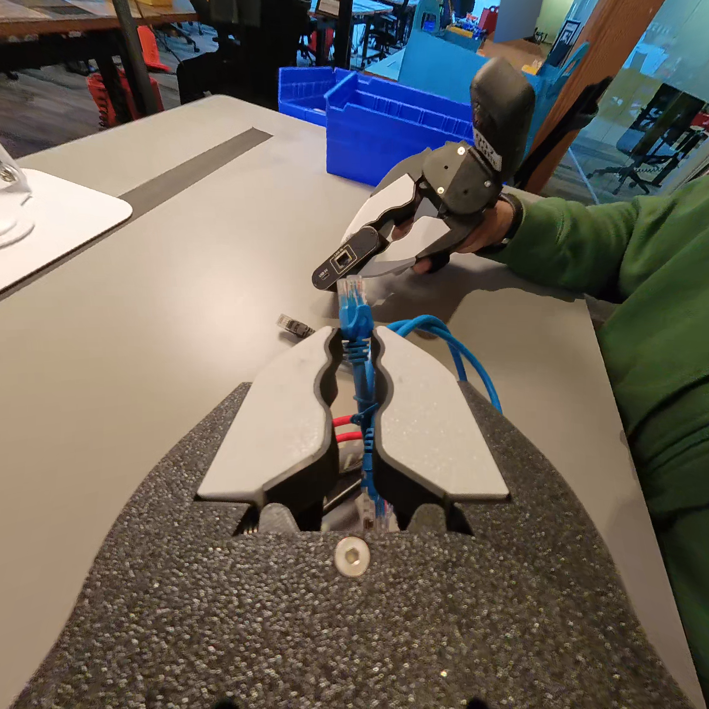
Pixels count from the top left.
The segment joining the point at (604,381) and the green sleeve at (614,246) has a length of 171 mm.
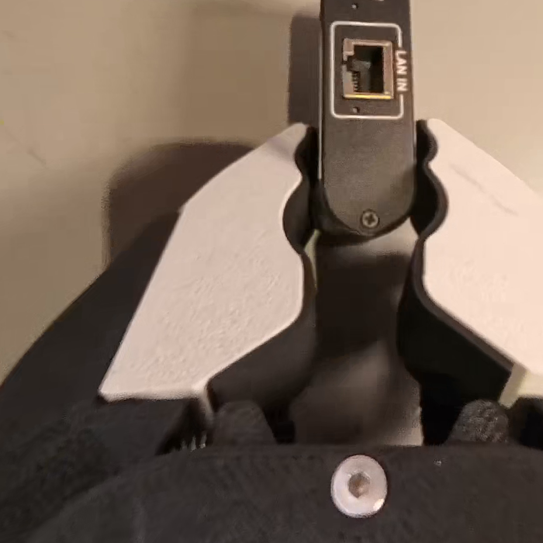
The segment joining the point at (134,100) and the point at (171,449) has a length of 117 mm.
